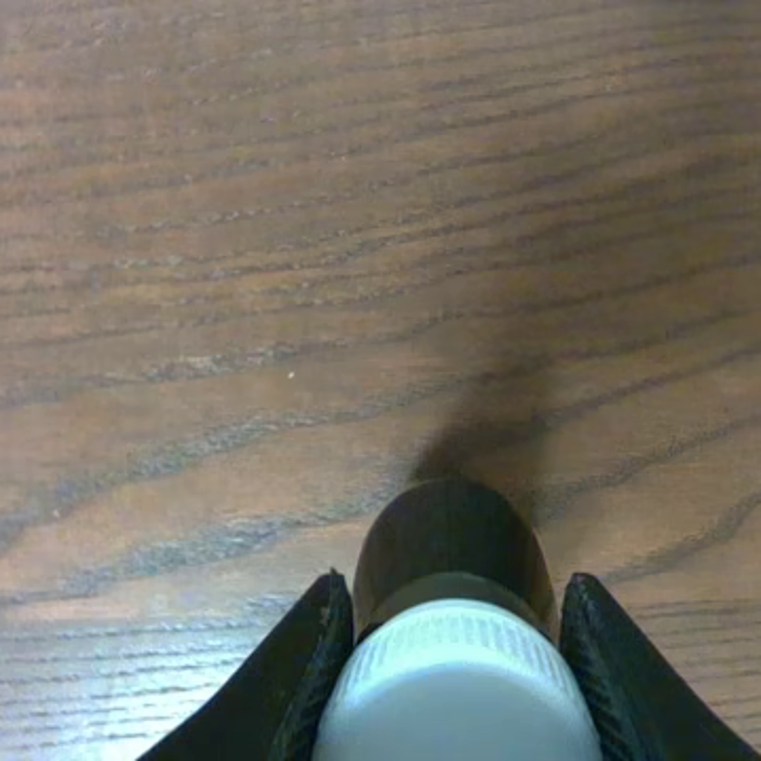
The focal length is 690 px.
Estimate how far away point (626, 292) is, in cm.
18.1
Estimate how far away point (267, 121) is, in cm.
18.5
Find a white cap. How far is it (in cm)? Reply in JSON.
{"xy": [455, 688], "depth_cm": 6.6}
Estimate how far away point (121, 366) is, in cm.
18.0
